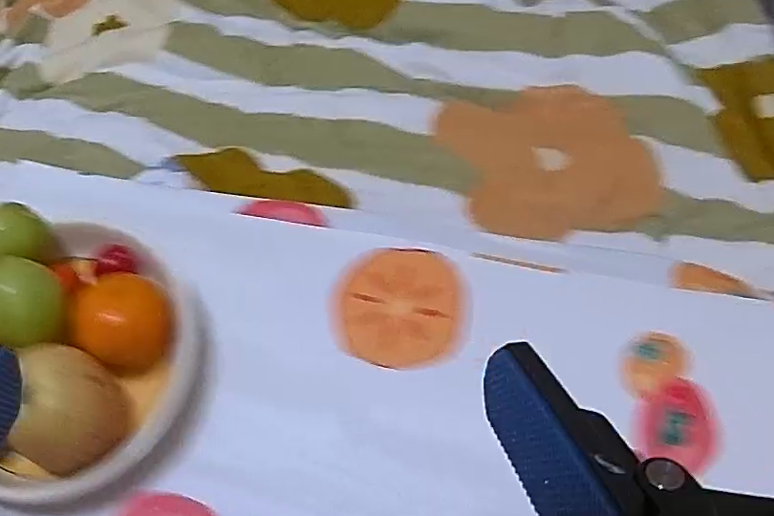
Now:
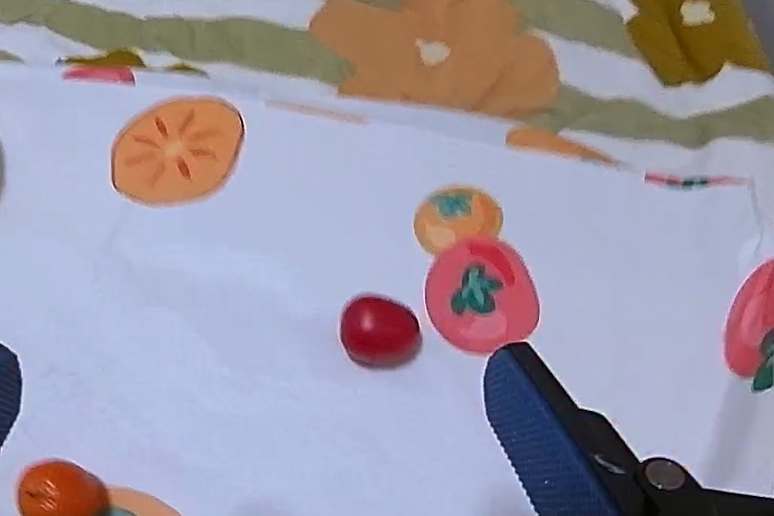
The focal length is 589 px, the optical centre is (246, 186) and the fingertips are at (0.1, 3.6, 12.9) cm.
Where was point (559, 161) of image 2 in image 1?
[716, 296]
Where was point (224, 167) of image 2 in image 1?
[455, 326]
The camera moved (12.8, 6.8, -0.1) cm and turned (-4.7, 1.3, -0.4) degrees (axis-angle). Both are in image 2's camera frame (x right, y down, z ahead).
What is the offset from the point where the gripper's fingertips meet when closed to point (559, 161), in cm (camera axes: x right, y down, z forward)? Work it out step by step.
In image 1: (716, 296)
Lens distortion: too large to triangulate
Depth by eye ≈ 30.3 cm
Right of the camera ≈ 18.0 cm
Down from the camera ≈ -1.5 cm
Offset = (right, down, depth) - fingertips = (18.0, -1.5, 30.3) - (0.1, 3.6, 12.9) = (17.9, -5.1, 17.4) cm
Between the fingers? no
